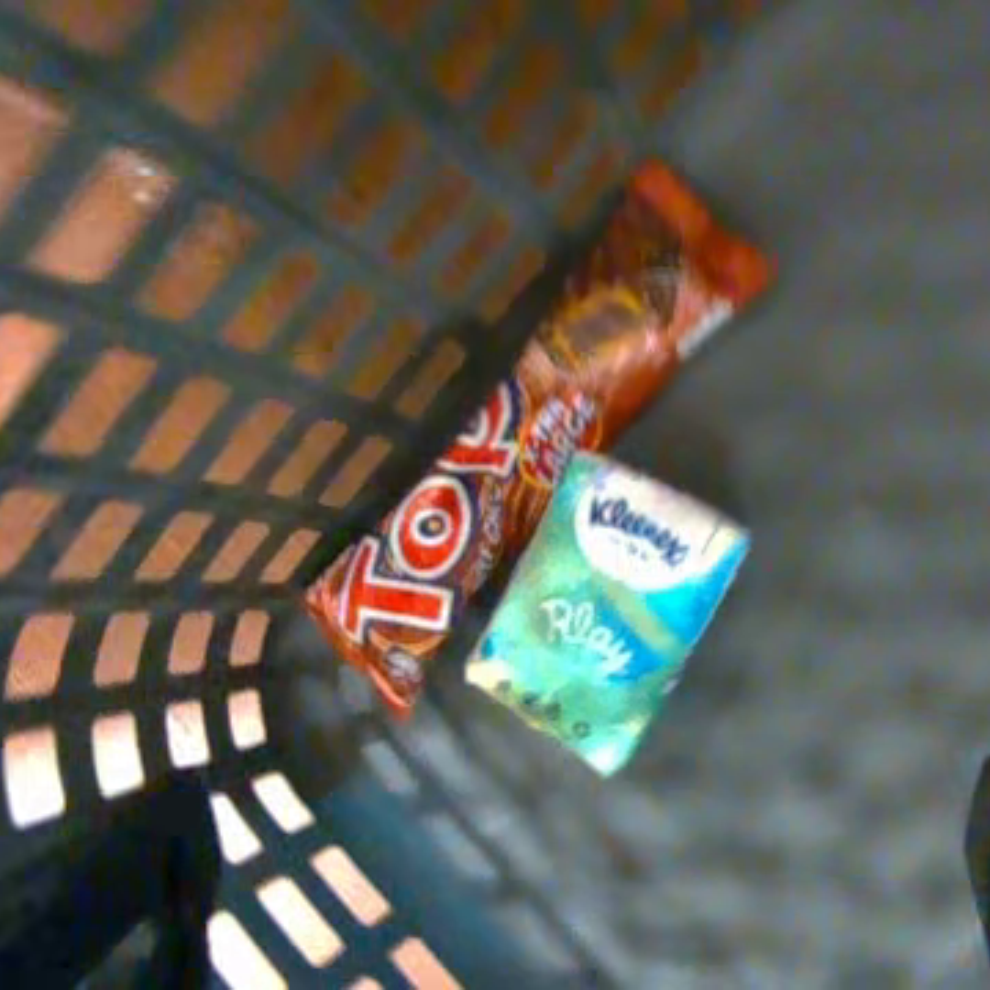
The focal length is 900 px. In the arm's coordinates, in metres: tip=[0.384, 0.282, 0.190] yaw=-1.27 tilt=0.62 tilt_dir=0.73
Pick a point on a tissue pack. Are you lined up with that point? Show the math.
Tissue pack: at (609, 611)
Spot straight below the gripper: (763, 676)
Error right in the picture ~ -0.037 m
Error up in the picture ~ 0.018 m
Picture right, in the arm's axes = (cos(yaw), sin(yaw)) = (cos(-1.27), sin(-1.27)) = (0.296, -0.955)
Picture up, in the arm's axes = (-sin(yaw), cos(yaw)) = (0.955, 0.296)
Move = error right * picture right + error up * picture up = -0.037 * (0.296, -0.955) + 0.018 * (0.955, 0.296) = (0.006, 0.041) m
New position = tip + move = (0.384, 0.282) + (0.006, 0.041) = (0.390, 0.323) m
Length of the move = sqrt(0.006**2 + 0.041**2) = 0.041 m
Lined up (within 0.02 m)? 0.041 >= 0.02, so no
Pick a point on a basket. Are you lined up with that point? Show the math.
Basket: at (20, 438)
Spot straight below the gripper: (763, 676)
Error right in the picture ~ -0.129 m
Error up in the picture ~ 0.052 m
Picture right, in the arm's axes = (cos(yaw), sin(yaw)) = (cos(-1.27), sin(-1.27)) = (0.296, -0.955)
Picture up, in the arm's axes = (-sin(yaw), cos(yaw)) = (0.955, 0.296)
Move = error right * picture right + error up * picture up = -0.129 * (0.296, -0.955) + 0.052 * (0.955, 0.296) = (0.011, 0.139) m
New position = tip + move = (0.384, 0.282) + (0.011, 0.139) = (0.395, 0.421) m
Length of the move = sqrt(0.011**2 + 0.139**2) = 0.139 m
Lined up (within 0.02 m)? 0.139 >= 0.02, so no
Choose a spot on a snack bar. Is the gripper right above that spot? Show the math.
Snack bar: at (515, 438)
Spot straight below the gripper: (763, 676)
Error right in the picture ~ -0.066 m
Error up in the picture ~ 0.067 m
Picture right, in the arm's axes = (cos(yaw), sin(yaw)) = (cos(-1.27), sin(-1.27)) = (0.296, -0.955)
Picture up, in the arm's axes = (-sin(yaw), cos(yaw)) = (0.955, 0.296)
Move = error right * picture right + error up * picture up = -0.066 * (0.296, -0.955) + 0.067 * (0.955, 0.296) = (0.044, 0.083) m
New position = tip + move = (0.384, 0.282) + (0.044, 0.083) = (0.428, 0.365) m
Length of the move = sqrt(0.044**2 + 0.083**2) = 0.094 m
Lined up (within 0.02 m)? 0.094 >= 0.02, so no
